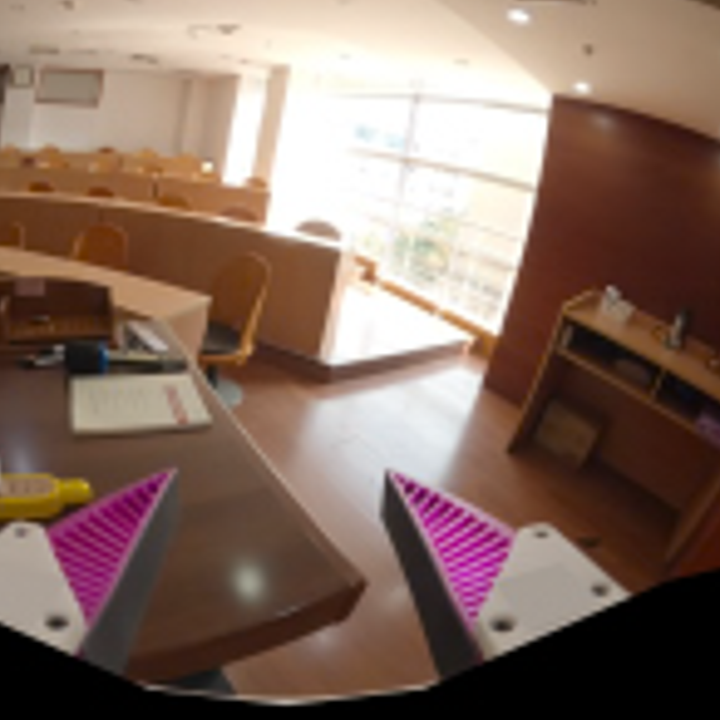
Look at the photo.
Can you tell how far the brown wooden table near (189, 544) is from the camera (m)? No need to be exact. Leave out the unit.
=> 0.51
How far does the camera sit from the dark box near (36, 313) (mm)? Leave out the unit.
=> 824
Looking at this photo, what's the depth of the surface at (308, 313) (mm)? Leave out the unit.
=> 2953
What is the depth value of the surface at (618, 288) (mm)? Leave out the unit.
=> 2780
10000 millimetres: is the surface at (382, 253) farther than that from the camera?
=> no
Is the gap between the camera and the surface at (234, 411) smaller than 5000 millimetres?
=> yes
